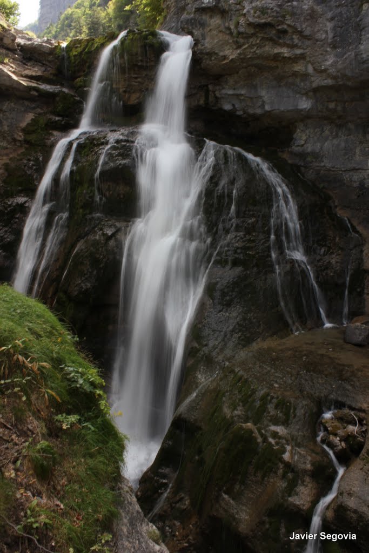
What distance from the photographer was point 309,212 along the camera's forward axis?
955 centimetres

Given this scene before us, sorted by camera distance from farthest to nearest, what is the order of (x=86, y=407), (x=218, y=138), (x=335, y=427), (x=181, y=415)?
(x=218, y=138) > (x=181, y=415) > (x=335, y=427) > (x=86, y=407)

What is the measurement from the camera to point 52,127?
11719 mm

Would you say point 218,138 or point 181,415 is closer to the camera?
point 181,415

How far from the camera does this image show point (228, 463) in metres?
4.89

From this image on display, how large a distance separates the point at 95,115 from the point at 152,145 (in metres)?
3.06

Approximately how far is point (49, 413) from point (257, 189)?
6.90m

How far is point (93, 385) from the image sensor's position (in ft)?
13.7

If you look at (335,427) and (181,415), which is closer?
(335,427)

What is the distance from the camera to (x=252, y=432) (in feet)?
16.2

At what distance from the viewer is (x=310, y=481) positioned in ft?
14.3

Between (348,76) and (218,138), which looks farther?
(218,138)

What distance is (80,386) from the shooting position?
13.1ft

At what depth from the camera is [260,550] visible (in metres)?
4.25

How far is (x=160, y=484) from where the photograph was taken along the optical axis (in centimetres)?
545

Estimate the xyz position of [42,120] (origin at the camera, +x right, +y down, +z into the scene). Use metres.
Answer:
(-3.93, -4.32, 11.73)

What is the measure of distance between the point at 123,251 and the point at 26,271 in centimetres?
243

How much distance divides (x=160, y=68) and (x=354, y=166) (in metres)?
5.87

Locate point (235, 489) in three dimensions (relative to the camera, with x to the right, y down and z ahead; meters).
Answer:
(0.56, 2.36, 4.71)

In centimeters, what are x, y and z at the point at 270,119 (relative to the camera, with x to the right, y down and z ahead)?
(228, -416, 1126)

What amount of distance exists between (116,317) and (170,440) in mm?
2942

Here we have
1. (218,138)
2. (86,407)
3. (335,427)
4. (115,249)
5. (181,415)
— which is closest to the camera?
(86,407)
